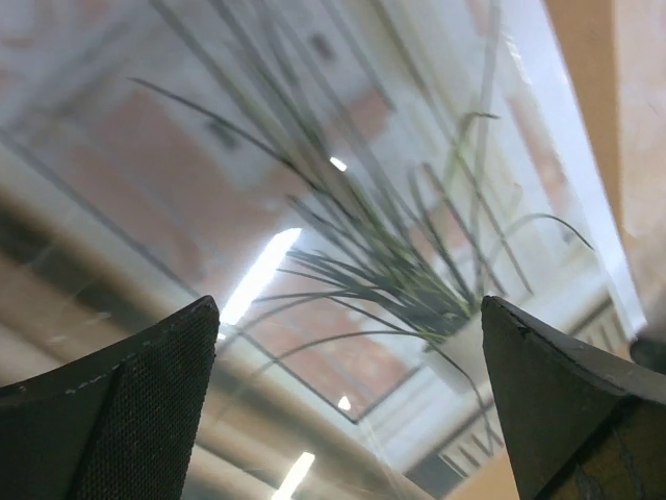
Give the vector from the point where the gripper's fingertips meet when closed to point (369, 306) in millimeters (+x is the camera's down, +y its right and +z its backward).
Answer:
(6, 11, -48)

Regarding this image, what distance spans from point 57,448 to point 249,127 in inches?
4.27

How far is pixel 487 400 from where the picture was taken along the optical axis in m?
0.254

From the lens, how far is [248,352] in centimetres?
18.6

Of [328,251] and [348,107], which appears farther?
[328,251]

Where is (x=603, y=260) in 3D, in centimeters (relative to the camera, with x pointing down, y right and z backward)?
(0.6, 14.7, -23.8)

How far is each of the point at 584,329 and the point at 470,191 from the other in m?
0.133

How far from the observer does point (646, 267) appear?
0.836 ft

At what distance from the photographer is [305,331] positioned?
0.627ft

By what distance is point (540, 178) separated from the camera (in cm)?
20.0

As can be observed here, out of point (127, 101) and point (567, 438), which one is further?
point (127, 101)

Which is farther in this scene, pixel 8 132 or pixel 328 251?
pixel 328 251

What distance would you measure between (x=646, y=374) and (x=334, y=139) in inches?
4.59

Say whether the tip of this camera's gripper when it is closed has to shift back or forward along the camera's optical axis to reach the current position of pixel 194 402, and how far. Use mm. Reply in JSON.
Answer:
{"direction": "back", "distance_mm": 23}

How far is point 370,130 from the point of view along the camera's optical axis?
0.164m

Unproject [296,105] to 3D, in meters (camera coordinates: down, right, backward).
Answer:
(-0.048, -0.012, -0.151)

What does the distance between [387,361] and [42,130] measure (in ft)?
0.537

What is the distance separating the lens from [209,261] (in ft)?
0.538

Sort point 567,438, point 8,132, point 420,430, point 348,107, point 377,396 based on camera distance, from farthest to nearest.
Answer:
point 420,430, point 377,396, point 348,107, point 8,132, point 567,438

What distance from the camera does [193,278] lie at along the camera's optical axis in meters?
0.164

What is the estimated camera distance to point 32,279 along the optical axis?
0.146 meters

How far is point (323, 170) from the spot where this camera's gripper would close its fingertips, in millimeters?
51

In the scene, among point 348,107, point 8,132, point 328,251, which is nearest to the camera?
point 8,132

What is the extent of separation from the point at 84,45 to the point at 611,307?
282mm

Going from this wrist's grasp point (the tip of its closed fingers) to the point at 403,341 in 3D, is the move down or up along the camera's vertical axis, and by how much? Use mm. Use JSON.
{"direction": "down", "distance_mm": 24}

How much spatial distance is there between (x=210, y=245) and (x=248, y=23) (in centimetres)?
7.4

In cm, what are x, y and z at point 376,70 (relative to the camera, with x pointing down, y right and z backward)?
(-6.2, 1.5, -15.5)
